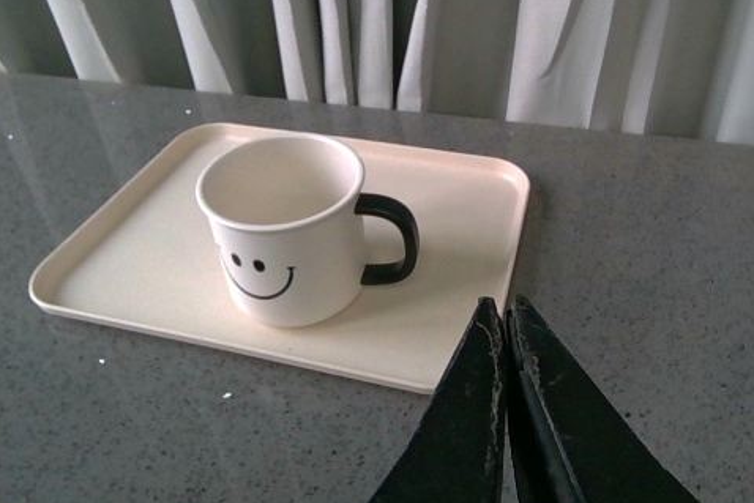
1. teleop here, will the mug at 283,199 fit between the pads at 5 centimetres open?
nope
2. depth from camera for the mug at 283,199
41.2 centimetres
